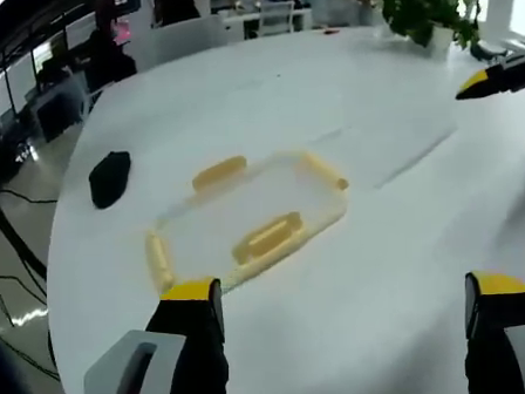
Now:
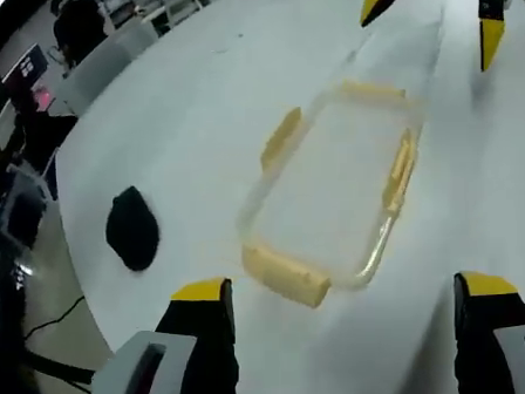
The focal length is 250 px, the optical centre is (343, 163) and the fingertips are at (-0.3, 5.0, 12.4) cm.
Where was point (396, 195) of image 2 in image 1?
[255, 261]
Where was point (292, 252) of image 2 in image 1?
[174, 254]
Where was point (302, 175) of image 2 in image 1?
[219, 210]
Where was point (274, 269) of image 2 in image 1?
[153, 253]
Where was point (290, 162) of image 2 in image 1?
[220, 197]
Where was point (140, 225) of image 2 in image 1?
[114, 180]
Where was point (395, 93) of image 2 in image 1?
[334, 180]
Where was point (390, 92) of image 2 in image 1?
[332, 177]
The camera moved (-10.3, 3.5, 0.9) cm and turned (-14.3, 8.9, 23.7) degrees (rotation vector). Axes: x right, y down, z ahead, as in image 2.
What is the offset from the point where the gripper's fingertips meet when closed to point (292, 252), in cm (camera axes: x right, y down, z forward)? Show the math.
Match in image 1: (174, 254)
Lens distortion: too large to triangulate
Estimated depth ≈ 16.4 cm
Right of the camera ≈ -3.6 cm
Down from the camera ≈ 6.2 cm
From the fingertips = (right, down, depth) - fingertips = (-3.6, 6.2, 16.4) - (-0.3, 5.0, 12.4) = (-3.3, 1.2, 4.0) cm
Would the fingertips close on that exact spot? no
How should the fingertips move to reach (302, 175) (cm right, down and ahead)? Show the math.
Match in image 1: (219, 210)
Lens distortion: too large to triangulate
Estimated depth ≈ 20.2 cm
Right of the camera = (x - centre x) * depth / focal length = (302 - 343) * 20.2 / 250 = -3.3 cm
Down from the camera = (y - centre y) * depth / focal length = (175 - 163) * 20.2 / 250 = 1.0 cm
From the fingertips = (right, down, depth) - fingertips = (-3.3, 1.0, 20.2) - (-0.3, 5.0, 12.4) = (-3.0, -4.0, 7.8) cm
Would the fingertips close on that exact spot? no
